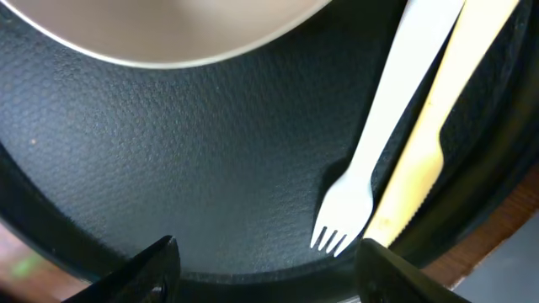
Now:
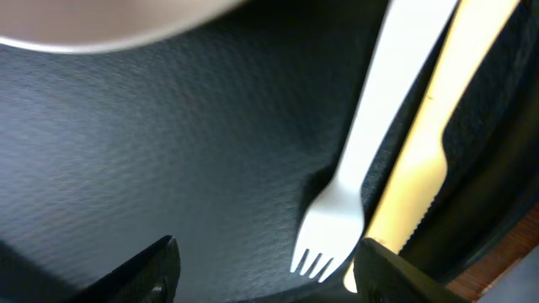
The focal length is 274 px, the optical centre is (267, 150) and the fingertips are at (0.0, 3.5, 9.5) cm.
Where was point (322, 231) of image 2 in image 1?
[338, 212]
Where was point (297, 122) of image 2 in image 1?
[319, 121]
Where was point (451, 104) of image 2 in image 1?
[447, 109]
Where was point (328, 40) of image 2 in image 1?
[347, 54]
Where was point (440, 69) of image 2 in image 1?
[438, 79]
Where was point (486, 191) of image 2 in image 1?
[475, 181]
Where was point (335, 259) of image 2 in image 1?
[348, 236]
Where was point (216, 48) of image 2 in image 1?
[254, 60]
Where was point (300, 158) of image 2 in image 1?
[320, 151]
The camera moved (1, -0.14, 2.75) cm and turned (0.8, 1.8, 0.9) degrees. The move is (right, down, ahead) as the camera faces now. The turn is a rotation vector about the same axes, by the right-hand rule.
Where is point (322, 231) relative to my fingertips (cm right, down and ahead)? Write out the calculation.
In image 1: (338, 212)
Lens distortion: small, but the shift is too small to rely on once the turn is undone
Depth ≈ 12.8 cm
Right of the camera = (x − centre x) × depth ÷ focal length = (322 − 267) × 12.8 ÷ 274 = 2.6 cm
Down from the camera = (y − centre y) × depth ÷ focal length = (231 − 150) × 12.8 ÷ 274 = 3.8 cm
Offset = (right, down, depth) − fingertips = (2.6, 3.8, 12.8) − (0.0, 3.5, 9.5) = (2.6, 0.3, 3.3) cm
Between the fingers? no
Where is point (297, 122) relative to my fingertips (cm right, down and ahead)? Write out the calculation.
In image 1: (319, 121)
Lens distortion: small
Corrected for the turn = (319, 121) rotated by (-0.8, -1.8, -0.9) degrees = (310, 124)
Shift in x = 310 − 297 = 13 px
Pixels from centre = 310 − 267 = 43 px
Depth = (focal length × move right − pixels from centre × move ahead) ÷ shift = (274 × 1 − 43 × 2.75) ÷ 13 = (274 − 118.25) ÷ 13 = 155.75 ÷ 13 = 12.0 cm
Right of the camera = (x − centre x) × depth ÷ focal length = (297 − 267) × 12.0 ÷ 274 = 1.3 cm
Down from the camera = (y − centre y) × depth ÷ focal length = (122 − 150) × 12.0 ÷ 274 = -1.2 cm
Offset = (right, down, depth) − fingertips = (1.3, -1.2, 12.0) − (0.0, 3.5, 9.5) = (1.3, -4.7, 2.5) cm
Between the fingers? no
